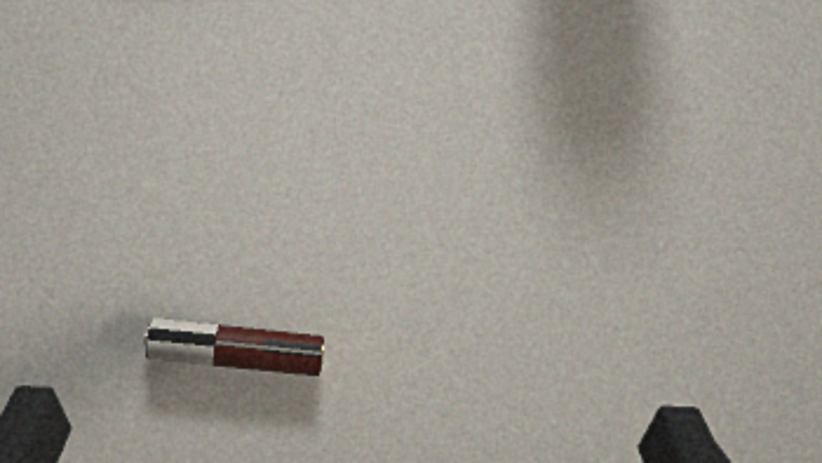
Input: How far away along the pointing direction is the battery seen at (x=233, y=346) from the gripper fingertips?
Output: The battery seen at (x=233, y=346) is 4.0cm ahead.
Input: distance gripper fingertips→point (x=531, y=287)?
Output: 8.6cm from the fingertips.
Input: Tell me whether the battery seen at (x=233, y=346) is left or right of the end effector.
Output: I'd say left.
